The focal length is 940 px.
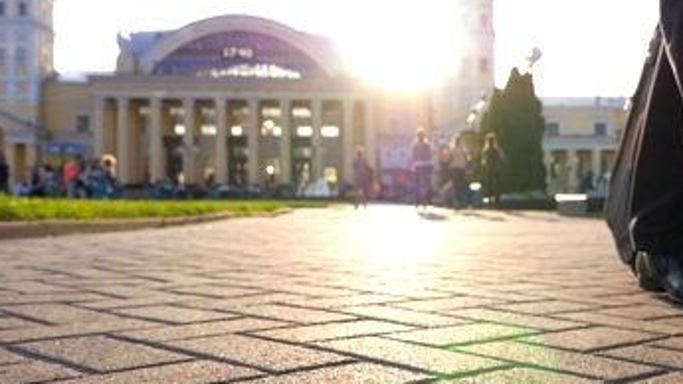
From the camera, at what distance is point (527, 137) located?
3387cm

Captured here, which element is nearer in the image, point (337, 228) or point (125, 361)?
point (125, 361)

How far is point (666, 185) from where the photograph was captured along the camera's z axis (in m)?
3.78

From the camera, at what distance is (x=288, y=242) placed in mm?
9572

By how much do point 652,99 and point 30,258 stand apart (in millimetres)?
4870

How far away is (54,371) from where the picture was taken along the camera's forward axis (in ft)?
8.04

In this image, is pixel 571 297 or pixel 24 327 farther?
pixel 571 297

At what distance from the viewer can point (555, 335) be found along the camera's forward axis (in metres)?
3.00

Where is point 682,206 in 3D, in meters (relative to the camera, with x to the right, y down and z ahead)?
(1.41, 0.06, 3.79)

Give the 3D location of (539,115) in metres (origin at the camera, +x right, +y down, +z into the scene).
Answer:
(7.34, -2.84, 34.47)

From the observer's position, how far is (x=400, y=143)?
244ft

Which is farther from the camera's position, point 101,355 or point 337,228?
point 337,228

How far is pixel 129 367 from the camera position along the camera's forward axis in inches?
98.2

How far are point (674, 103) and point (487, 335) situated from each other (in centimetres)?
126

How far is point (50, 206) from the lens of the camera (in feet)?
42.1

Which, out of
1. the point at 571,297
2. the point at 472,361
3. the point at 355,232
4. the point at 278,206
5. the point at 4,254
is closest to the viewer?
the point at 472,361

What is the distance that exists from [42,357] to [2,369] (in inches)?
7.2

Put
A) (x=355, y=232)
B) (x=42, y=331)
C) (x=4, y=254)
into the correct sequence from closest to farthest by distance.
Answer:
(x=42, y=331)
(x=4, y=254)
(x=355, y=232)

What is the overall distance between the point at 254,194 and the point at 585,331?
5722 centimetres

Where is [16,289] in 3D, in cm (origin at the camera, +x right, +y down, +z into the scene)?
(-149, 46, 452)

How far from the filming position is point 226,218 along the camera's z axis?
664 inches

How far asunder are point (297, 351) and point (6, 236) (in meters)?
7.50

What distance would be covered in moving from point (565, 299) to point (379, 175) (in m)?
64.8
